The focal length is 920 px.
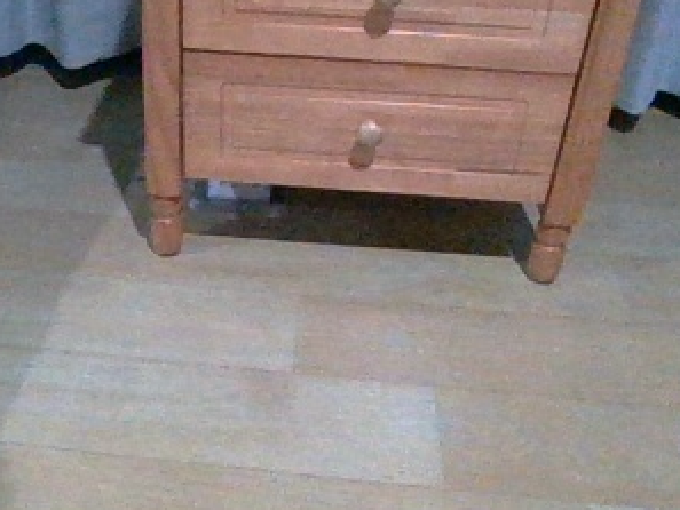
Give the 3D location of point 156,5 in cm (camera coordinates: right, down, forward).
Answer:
(-16.8, -22.8, 81.6)

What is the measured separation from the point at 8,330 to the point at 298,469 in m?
0.32

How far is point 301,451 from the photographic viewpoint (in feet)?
2.50

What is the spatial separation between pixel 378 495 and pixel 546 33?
42.6 cm

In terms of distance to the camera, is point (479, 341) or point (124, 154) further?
point (124, 154)

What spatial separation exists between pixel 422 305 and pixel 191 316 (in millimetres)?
238

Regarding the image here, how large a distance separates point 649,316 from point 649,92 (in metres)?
0.40

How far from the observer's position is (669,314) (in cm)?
97.6

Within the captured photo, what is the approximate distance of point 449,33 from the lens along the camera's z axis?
83.1cm

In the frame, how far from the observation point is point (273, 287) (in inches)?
37.95

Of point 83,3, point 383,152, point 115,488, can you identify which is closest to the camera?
point 115,488

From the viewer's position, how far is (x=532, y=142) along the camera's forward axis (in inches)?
35.03

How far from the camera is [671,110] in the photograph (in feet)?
4.62

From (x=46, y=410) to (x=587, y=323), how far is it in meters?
0.54

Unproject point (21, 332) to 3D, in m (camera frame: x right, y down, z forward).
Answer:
(-0.307, 0.075, 0.856)

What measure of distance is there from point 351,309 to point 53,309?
300mm

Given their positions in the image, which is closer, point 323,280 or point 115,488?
point 115,488

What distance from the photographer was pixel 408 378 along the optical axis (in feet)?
2.81

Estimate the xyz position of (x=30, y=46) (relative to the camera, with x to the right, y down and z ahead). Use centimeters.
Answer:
(-48.2, -32.5, 137.3)

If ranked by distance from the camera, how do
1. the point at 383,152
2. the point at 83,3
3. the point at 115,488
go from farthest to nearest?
the point at 83,3, the point at 383,152, the point at 115,488

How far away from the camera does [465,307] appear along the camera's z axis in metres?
0.96

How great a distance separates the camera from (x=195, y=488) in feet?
2.36

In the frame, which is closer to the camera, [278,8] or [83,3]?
[278,8]
